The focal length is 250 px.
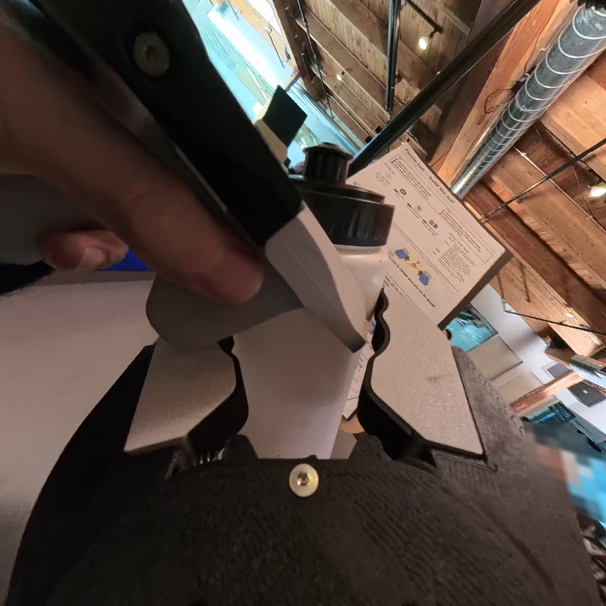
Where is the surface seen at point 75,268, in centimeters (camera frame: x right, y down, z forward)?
(-8.1, -1.2, 9.0)

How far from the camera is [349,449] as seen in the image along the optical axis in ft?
1.700

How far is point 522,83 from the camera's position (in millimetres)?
2140

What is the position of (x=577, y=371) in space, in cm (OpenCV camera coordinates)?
(514.4, 128.5, 476.0)

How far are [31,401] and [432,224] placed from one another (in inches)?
22.10

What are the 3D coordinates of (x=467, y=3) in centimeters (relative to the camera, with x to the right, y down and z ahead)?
(158.5, -289.2, 245.4)

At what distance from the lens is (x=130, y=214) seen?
5.5cm

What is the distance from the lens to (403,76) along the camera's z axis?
3.851 metres

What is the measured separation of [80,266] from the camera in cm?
9.0

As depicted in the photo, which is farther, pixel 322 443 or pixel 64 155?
pixel 322 443

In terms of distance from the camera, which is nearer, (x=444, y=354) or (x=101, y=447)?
(x=101, y=447)

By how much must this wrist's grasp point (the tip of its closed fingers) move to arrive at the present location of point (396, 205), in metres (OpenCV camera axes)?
(0.165, -0.164, 0.307)

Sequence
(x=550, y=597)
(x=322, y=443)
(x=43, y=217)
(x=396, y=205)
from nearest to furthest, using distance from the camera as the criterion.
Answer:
(x=550, y=597), (x=43, y=217), (x=322, y=443), (x=396, y=205)

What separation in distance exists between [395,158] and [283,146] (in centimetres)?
150.6

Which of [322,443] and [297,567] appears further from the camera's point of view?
[322,443]

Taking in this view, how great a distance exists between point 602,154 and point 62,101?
12.277 ft

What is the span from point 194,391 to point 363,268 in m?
0.072

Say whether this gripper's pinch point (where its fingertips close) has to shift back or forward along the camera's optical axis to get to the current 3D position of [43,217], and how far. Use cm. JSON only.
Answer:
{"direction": "back", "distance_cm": 6.4}

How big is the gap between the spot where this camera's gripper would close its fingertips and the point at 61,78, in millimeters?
112

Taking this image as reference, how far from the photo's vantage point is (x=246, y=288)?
0.067m

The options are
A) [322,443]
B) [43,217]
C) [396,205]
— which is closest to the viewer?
[43,217]

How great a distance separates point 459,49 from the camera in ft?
10.062

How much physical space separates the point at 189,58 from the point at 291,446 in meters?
0.144

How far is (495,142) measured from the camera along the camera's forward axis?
2521 millimetres

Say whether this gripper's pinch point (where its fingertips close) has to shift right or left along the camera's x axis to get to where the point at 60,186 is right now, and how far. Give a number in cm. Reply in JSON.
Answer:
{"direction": "left", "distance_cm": 5.3}

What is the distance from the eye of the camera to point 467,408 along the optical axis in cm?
6.8

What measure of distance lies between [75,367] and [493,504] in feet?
1.037
